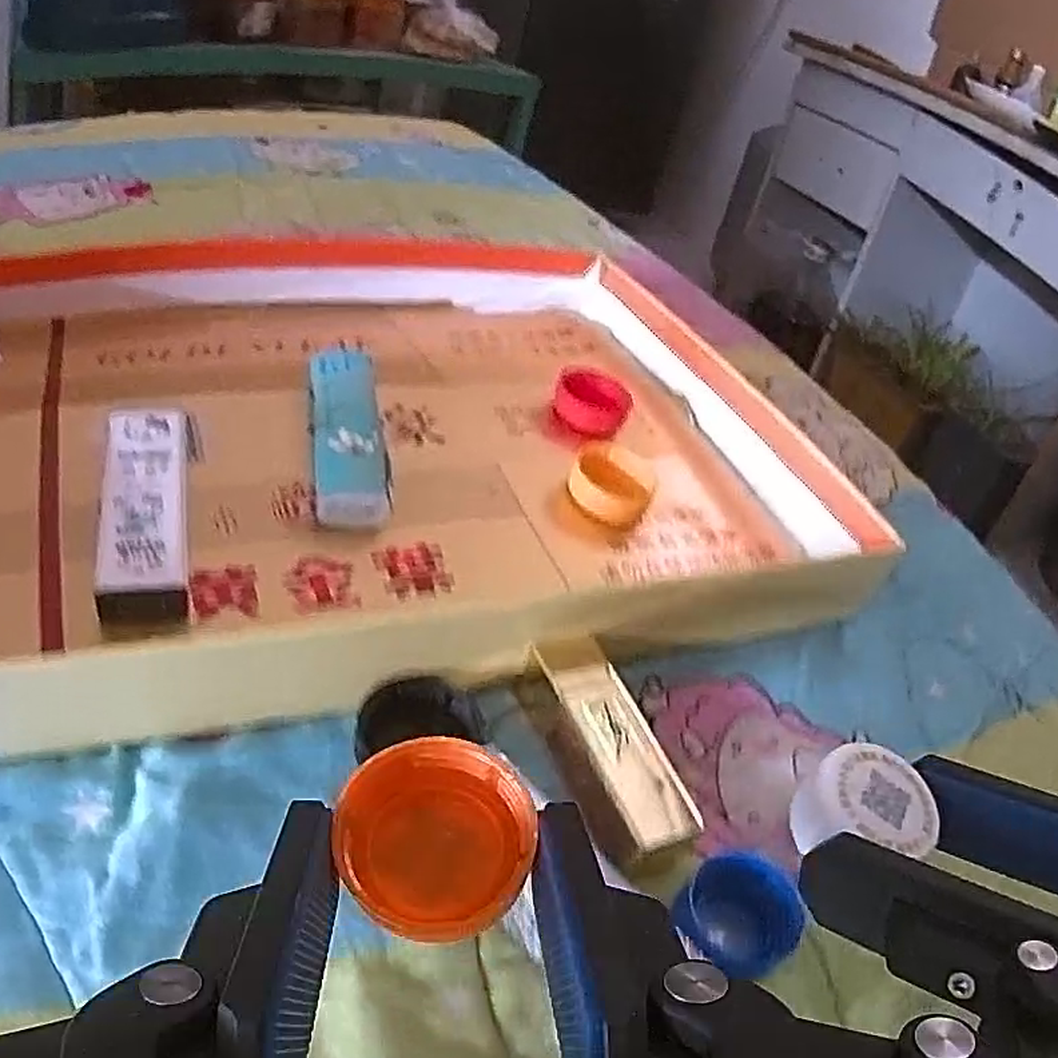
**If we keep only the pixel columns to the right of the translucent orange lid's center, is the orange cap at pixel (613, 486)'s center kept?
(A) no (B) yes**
B

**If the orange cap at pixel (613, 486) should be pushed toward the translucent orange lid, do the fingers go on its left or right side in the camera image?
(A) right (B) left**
A

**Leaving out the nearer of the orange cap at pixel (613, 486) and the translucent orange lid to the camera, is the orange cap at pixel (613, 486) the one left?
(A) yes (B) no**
A

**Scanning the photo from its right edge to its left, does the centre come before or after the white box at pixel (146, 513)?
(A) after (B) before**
B

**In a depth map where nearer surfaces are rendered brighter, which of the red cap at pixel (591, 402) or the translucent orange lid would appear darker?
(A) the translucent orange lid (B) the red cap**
B

